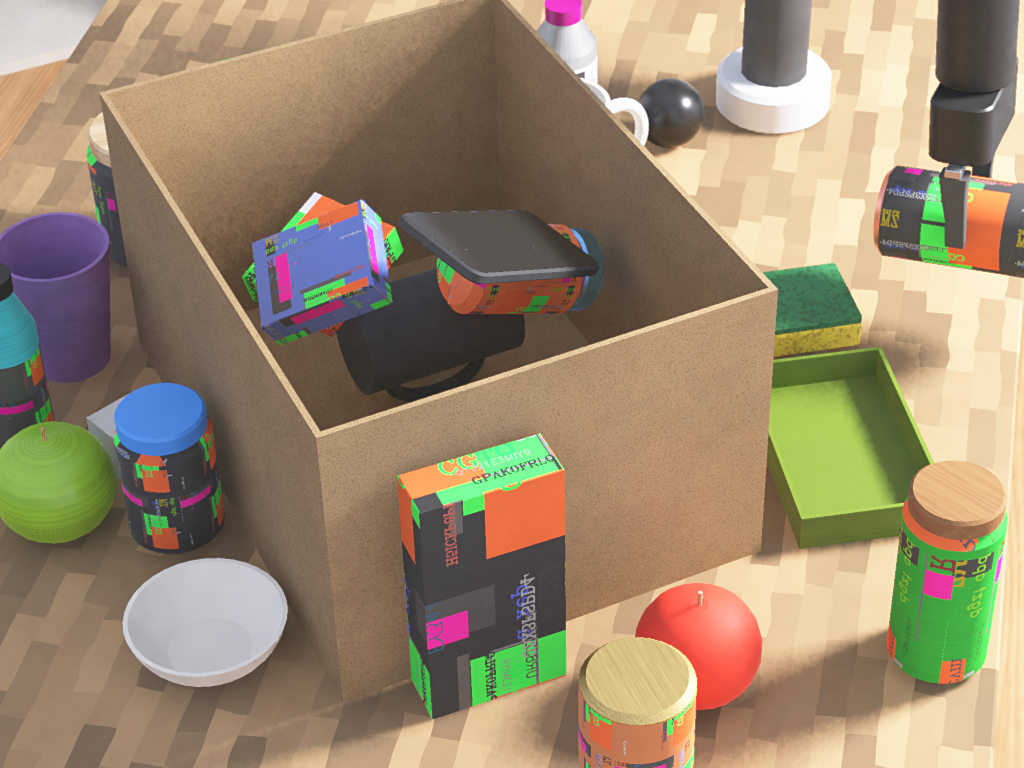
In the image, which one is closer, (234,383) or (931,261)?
(234,383)

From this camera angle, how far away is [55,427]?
1537 mm

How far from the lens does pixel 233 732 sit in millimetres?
1427

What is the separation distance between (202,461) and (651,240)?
0.331 m

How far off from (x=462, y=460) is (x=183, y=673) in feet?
0.750

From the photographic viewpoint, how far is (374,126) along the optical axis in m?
1.696

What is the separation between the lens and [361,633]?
1414mm

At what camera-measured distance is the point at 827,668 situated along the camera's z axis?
4.780 feet

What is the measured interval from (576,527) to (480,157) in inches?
16.26

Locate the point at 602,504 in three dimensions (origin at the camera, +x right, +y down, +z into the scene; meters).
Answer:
(0.056, 0.075, 1.442)

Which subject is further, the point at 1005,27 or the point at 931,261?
the point at 931,261

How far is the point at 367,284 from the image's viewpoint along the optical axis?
1495 mm

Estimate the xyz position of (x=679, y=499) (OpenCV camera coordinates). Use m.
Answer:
(0.107, 0.073, 1.471)

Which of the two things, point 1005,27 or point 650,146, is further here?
point 650,146

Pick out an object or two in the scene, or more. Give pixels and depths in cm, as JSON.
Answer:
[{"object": "jar", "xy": [947, 571], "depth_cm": 137.5}]

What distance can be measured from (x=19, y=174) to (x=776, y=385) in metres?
0.661

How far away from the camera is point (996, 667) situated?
4.773ft

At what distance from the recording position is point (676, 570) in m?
1.512
